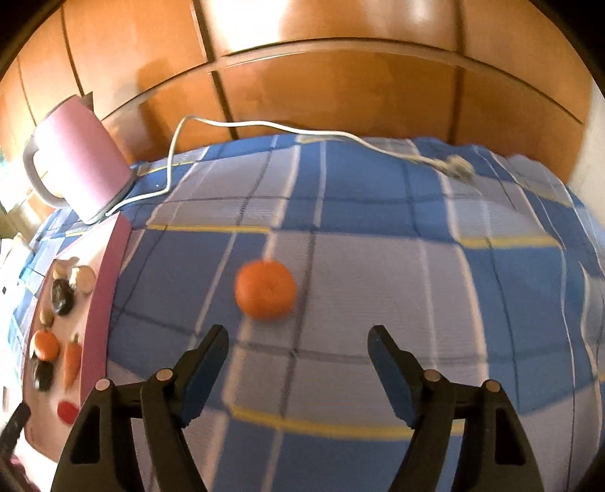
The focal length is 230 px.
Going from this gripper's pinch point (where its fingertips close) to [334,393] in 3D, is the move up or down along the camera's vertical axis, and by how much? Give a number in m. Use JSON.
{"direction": "down", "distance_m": 0.041}

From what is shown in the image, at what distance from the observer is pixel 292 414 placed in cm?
11.7

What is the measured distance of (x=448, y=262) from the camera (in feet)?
0.541

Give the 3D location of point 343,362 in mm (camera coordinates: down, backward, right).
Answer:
(62, -135, 29)

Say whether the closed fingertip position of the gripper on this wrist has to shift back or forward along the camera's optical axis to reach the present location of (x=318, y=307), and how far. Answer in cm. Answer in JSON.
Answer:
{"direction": "forward", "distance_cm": 3.2}

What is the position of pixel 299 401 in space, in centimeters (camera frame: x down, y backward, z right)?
(8.2, -12.2, 0.1)

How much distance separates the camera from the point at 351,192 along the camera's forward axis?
229 millimetres

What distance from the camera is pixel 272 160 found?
0.286 m

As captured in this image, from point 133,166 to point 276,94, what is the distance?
36.7cm

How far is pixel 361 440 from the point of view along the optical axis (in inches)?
4.00

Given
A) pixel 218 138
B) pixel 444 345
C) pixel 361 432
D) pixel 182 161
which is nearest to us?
pixel 361 432

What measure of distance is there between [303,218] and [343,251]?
0.054m

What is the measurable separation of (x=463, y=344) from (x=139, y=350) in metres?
0.247

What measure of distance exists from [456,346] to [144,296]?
260mm

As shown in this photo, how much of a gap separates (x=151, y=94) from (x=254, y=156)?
0.284m

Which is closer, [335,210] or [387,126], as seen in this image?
[335,210]

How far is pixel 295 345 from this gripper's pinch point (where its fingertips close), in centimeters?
2.4

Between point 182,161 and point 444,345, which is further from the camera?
point 182,161

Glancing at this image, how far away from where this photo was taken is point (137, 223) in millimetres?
253

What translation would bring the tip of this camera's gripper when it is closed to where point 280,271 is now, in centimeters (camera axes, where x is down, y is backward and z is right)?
(-3.2, -1.8, -1.2)

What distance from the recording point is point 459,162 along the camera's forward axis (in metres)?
0.210

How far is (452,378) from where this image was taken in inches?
4.41

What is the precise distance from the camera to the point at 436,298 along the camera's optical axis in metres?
0.149

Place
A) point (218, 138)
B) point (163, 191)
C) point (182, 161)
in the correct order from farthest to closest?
point (218, 138) > point (182, 161) > point (163, 191)

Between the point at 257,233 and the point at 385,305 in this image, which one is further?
the point at 257,233

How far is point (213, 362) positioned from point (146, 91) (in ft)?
1.636

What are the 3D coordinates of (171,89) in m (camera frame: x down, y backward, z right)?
(-0.319, -0.287, -0.230)
